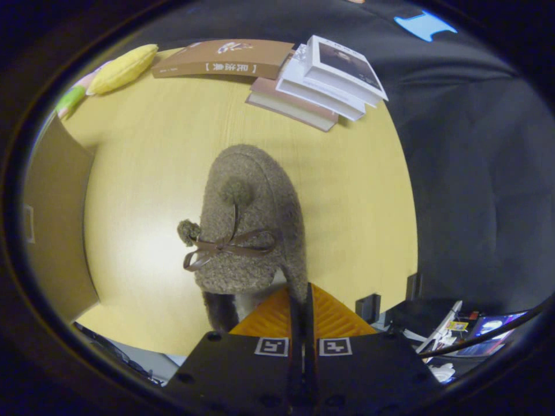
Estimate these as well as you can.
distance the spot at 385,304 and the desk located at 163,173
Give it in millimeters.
Looks like 493 millimeters.

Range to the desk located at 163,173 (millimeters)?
I'd estimate 230 millimeters.

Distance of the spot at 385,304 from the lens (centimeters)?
Depth: 30.6 centimeters.

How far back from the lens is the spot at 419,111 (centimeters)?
Around 58.1 centimeters.

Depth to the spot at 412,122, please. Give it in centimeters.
The depth is 64.5 centimeters.

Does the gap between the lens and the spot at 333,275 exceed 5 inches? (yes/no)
Yes.

